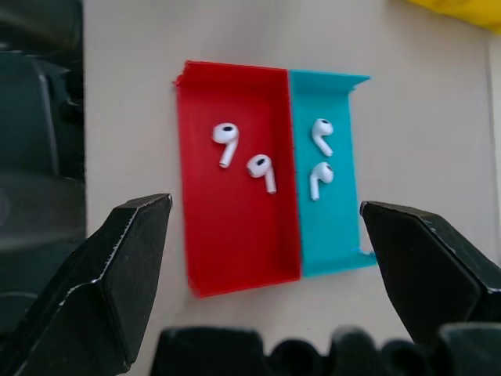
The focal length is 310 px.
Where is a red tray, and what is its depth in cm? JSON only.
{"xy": [243, 242], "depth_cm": 23.0}
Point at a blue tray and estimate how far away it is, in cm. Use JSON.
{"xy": [318, 94], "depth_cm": 25.9}
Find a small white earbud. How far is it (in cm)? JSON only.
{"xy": [260, 168], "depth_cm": 22.8}
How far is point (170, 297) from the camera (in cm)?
21.2
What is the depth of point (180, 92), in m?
0.221
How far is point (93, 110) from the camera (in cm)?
20.5
